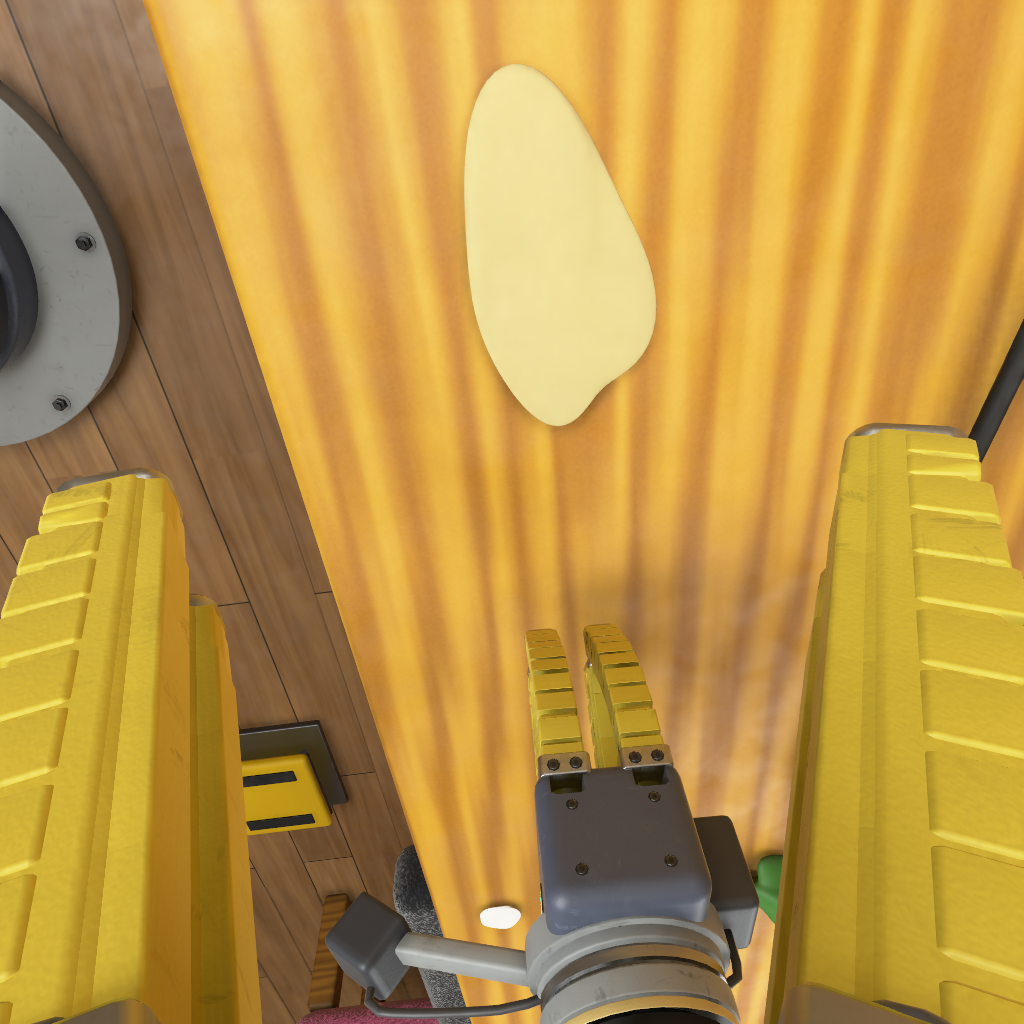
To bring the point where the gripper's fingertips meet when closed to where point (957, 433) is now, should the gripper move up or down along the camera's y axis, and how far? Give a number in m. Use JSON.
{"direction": "up", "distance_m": 0.019}

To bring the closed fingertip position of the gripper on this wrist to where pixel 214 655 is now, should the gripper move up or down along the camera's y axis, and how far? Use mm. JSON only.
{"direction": "down", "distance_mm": 21}

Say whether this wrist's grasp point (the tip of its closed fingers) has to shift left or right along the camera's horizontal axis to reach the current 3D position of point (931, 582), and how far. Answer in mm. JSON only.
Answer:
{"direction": "right", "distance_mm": 53}

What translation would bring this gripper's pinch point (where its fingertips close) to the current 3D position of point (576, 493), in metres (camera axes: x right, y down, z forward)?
(0.034, -0.015, 0.231)

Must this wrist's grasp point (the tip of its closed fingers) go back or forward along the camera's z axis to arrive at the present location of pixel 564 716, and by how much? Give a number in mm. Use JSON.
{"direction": "forward", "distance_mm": 138}

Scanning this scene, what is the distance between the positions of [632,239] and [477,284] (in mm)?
68

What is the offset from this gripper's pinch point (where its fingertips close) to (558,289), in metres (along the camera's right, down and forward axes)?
(0.021, -0.101, 0.167)

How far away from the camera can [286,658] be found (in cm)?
141.5

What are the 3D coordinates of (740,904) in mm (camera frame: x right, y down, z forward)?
(79, 135, 254)

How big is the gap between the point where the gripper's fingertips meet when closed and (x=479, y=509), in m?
0.233

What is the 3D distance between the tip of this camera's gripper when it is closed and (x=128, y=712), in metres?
0.078

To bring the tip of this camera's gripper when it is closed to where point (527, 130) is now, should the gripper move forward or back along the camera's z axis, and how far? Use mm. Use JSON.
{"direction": "forward", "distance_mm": 135}

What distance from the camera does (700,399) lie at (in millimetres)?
352

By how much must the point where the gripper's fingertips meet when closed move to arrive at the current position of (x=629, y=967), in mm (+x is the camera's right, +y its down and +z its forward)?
(36, 133, 77)

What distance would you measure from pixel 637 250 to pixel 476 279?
6.9 centimetres

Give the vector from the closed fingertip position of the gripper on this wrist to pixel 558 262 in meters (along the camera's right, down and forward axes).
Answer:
(0.020, -0.110, 0.161)

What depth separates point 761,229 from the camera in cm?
31.1

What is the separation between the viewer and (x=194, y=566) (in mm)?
1288

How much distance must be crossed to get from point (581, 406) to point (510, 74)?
137 millimetres

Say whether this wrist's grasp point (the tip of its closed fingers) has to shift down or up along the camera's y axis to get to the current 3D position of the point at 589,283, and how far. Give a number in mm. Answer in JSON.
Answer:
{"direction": "up", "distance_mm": 103}
